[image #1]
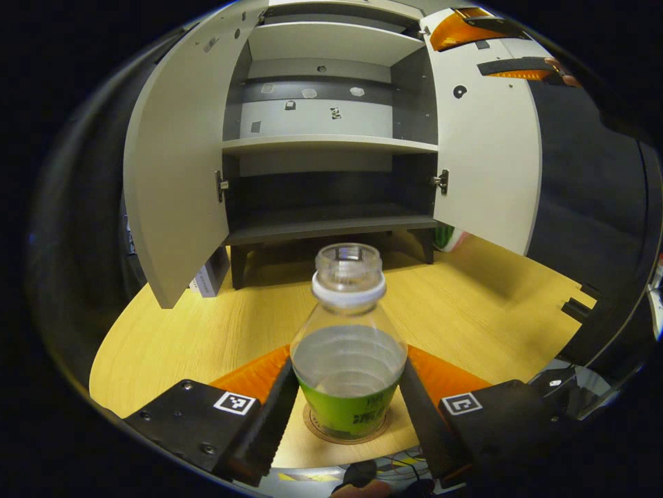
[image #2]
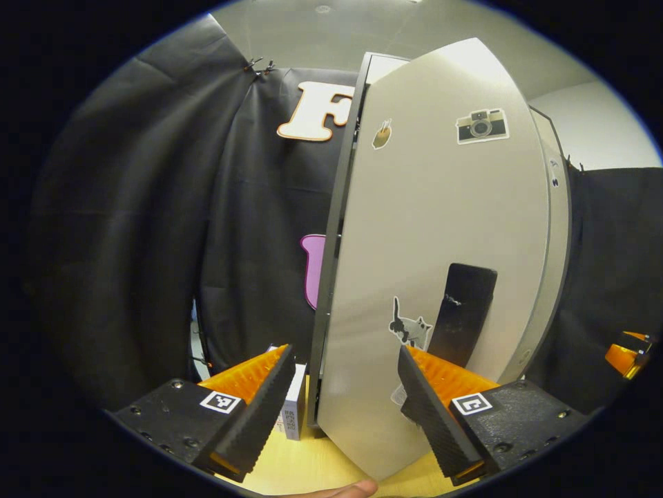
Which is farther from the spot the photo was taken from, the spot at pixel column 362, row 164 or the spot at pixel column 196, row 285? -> The spot at pixel column 196, row 285
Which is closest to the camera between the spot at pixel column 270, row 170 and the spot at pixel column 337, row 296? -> The spot at pixel column 337, row 296
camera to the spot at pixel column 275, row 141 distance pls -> 612 mm
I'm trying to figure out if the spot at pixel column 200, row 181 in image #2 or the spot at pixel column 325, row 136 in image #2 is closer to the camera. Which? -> The spot at pixel column 200, row 181 in image #2
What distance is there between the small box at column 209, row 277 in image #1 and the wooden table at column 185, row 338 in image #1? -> 146 mm
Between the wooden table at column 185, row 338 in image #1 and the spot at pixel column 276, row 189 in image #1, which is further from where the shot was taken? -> The spot at pixel column 276, row 189 in image #1
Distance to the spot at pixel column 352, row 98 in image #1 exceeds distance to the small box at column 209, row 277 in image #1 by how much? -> 151 mm
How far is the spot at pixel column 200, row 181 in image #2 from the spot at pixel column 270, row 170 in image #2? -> 218 mm
